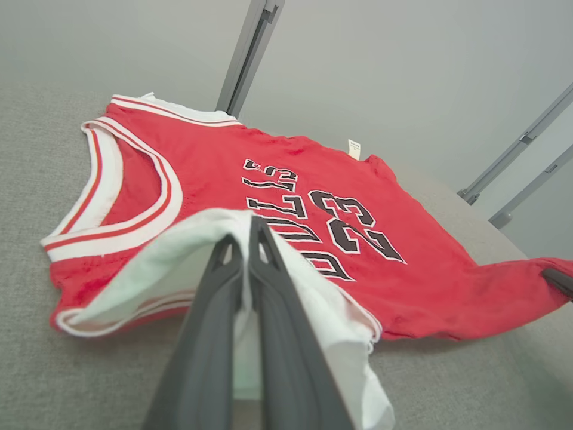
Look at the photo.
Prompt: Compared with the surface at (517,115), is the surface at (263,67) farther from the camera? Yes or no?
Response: No.

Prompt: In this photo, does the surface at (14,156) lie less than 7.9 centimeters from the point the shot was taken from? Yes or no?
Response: No.

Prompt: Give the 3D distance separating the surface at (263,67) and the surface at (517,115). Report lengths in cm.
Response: 89.8 centimeters.

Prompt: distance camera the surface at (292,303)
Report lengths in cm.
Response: 7.1 centimeters.

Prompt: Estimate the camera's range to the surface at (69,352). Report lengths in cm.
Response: 13.0 centimeters.

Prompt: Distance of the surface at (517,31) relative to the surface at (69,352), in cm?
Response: 110.7 centimeters.

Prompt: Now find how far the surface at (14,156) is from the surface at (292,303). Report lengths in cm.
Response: 24.1 centimeters.

